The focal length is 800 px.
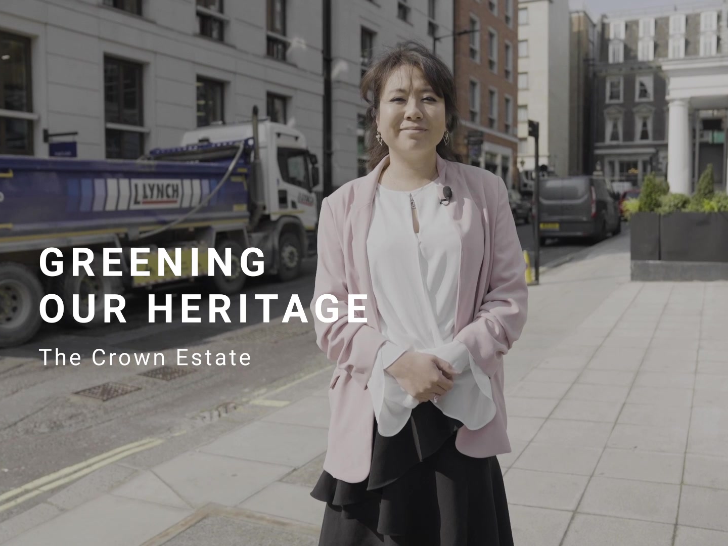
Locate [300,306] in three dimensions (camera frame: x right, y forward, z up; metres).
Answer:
(-0.94, 11.95, -0.50)

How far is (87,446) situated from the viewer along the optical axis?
5655mm

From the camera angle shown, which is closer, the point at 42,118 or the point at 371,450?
the point at 371,450

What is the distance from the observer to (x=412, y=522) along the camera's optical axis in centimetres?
231

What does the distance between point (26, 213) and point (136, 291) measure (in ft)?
10.8

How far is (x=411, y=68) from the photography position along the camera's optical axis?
92.7 inches

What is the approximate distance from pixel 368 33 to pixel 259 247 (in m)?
15.9

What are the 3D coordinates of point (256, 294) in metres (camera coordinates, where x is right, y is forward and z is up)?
(-1.80, 13.49, -0.36)

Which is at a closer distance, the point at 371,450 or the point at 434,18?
the point at 371,450

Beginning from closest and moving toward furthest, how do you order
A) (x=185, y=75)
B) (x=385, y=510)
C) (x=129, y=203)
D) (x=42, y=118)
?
1. (x=385, y=510)
2. (x=129, y=203)
3. (x=42, y=118)
4. (x=185, y=75)

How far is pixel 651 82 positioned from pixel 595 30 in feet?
22.8

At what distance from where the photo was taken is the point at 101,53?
1654cm

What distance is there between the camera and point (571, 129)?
213 feet

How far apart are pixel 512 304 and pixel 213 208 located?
1122 cm

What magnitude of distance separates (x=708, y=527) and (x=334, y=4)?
950 inches

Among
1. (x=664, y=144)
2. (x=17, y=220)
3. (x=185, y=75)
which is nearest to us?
(x=17, y=220)

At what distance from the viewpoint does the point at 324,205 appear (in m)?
2.39

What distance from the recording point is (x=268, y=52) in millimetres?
22247

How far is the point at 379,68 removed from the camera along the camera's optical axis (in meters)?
2.41

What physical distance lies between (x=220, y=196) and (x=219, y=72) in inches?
311

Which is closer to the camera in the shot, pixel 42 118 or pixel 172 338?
pixel 172 338

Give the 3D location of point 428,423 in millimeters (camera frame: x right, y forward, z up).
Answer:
(181, 2251, -423)

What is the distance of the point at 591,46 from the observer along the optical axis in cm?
7097
